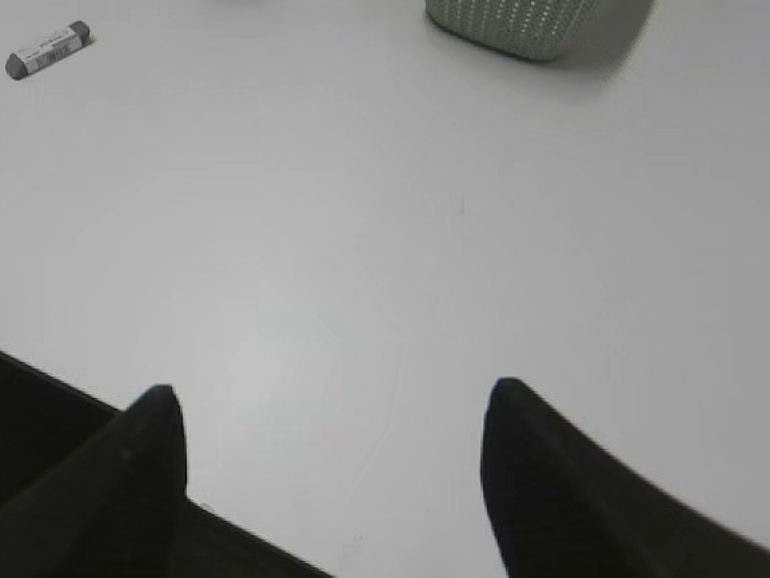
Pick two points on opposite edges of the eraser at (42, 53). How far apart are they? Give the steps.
Real size ≈ 6.6 cm
Opposite edges: (6, 72), (89, 29)
Apparent size = √((89 - 6)² + (72 - 29)²) = 93 px
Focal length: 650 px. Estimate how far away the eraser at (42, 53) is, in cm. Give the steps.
Distance from the camera = focal length × real size / apparent size = 650 × 6.6 / 93 = 46.1 cm
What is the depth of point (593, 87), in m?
0.488
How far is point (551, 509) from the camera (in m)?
0.091
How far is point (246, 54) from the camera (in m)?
0.492
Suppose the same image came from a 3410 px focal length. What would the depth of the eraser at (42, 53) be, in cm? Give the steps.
Distance from the camera = focal length × real size / apparent size = 3410 × 6.6 / 93 = 242.0 cm
